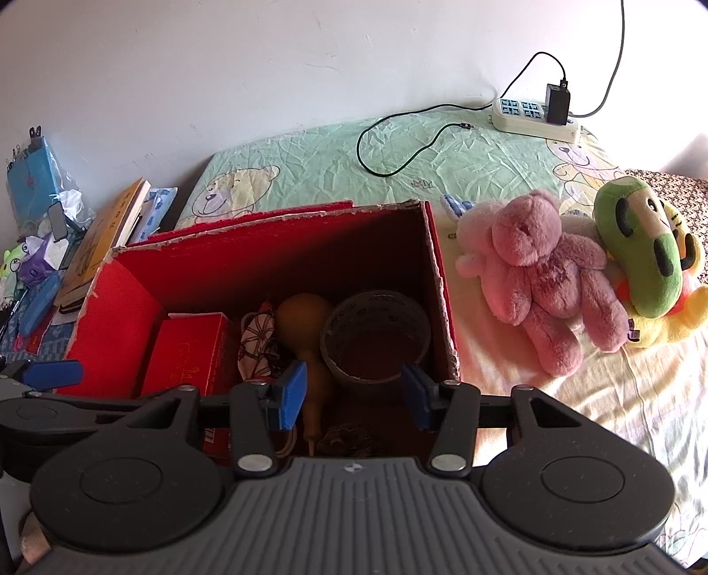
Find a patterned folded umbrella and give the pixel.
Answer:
(257,340)

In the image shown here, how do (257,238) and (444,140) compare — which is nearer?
(257,238)

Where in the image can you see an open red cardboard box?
(438, 274)

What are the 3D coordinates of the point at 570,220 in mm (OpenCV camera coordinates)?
(205, -63, 262)

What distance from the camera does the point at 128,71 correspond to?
0.430 m

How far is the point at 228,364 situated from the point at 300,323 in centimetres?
8.2

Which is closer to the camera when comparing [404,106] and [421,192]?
[421,192]

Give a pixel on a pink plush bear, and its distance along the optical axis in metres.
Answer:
[544,274], 0.232 metres

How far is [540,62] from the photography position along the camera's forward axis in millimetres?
464

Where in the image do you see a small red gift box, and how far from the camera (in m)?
(190, 354), 0.267 m

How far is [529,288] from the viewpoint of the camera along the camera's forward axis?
0.243 meters

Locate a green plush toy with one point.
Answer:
(637, 247)

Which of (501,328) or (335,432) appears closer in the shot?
(335,432)

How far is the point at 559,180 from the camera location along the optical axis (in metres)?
0.403

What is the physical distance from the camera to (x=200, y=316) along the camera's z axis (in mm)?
293

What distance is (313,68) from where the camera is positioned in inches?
19.68

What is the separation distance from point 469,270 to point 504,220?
6.5 cm

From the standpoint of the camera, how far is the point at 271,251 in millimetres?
260

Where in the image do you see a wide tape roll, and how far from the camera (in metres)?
(376, 336), 0.302 metres

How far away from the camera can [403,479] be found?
2.05 inches

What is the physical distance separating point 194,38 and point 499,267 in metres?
0.618

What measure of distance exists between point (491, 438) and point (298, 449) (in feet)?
0.503

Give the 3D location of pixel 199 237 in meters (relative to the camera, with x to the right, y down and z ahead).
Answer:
(-0.125, -0.040, 0.243)
